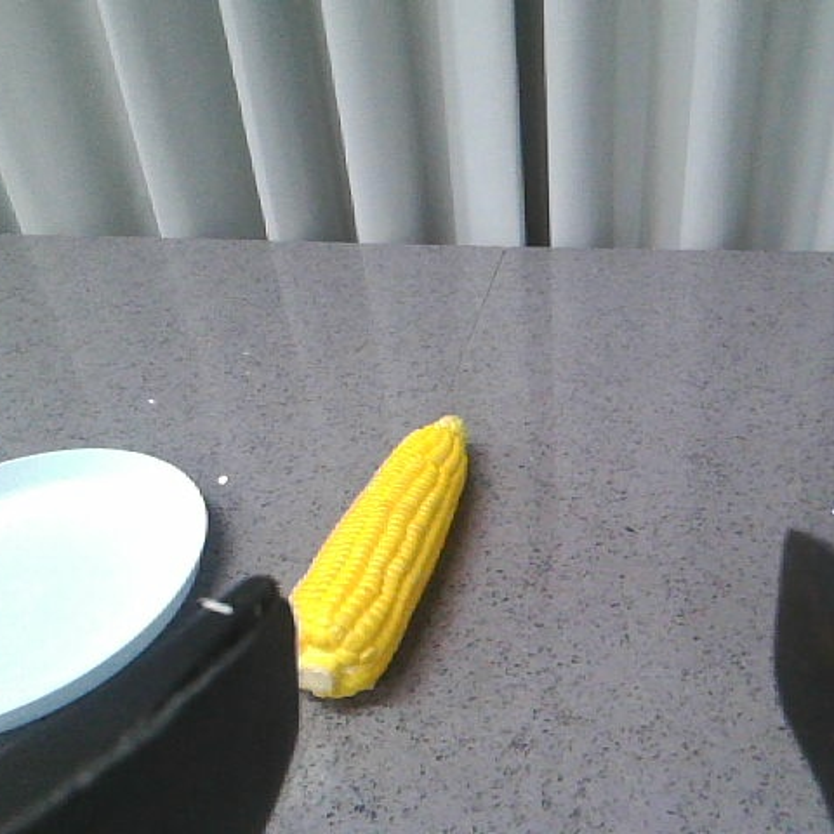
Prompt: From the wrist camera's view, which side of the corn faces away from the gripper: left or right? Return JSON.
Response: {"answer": "left"}

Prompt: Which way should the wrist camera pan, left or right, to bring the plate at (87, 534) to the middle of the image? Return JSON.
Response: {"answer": "left"}

